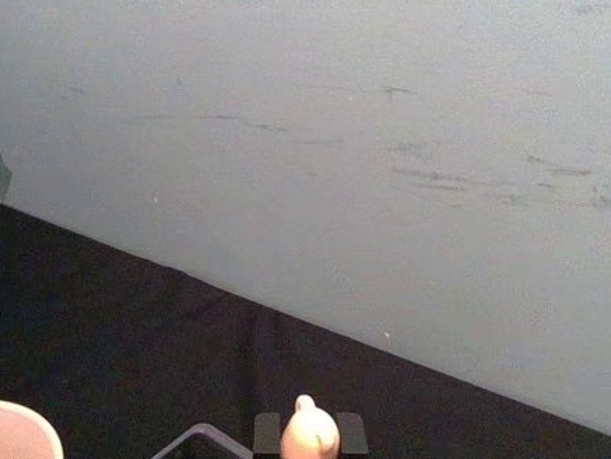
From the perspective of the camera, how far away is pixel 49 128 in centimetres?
67.9

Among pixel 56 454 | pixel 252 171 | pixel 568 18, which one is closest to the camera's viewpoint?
pixel 56 454

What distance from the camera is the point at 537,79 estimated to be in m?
0.360

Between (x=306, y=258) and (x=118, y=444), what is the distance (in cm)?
22.9

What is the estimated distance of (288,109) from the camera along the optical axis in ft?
1.550

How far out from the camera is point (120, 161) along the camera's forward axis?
62.0cm

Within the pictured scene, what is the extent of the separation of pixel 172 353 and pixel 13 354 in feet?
0.444

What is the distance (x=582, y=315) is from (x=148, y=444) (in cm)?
31.0

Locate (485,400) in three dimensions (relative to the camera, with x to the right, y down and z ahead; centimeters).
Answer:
(13.6, 12.9, 41.4)

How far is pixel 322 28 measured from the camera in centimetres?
43.3

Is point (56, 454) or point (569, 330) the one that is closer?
point (56, 454)

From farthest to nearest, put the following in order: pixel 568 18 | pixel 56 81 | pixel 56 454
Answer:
pixel 56 81
pixel 568 18
pixel 56 454

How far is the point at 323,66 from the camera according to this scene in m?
0.443

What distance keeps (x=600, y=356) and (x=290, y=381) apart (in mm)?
224

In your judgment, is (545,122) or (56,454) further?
(545,122)

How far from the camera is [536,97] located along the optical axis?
0.363 m

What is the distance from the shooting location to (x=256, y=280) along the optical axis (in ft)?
1.814

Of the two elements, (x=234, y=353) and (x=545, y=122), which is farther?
(x=234, y=353)

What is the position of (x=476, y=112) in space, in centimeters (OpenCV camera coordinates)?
(11.7, -8.0, 38.7)

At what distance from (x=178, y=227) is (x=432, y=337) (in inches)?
11.66

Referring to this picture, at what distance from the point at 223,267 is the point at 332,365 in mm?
181

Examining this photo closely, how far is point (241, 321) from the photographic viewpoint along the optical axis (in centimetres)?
51.2

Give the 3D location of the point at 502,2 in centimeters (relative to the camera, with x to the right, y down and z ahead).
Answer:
(12.4, -14.3, 35.8)
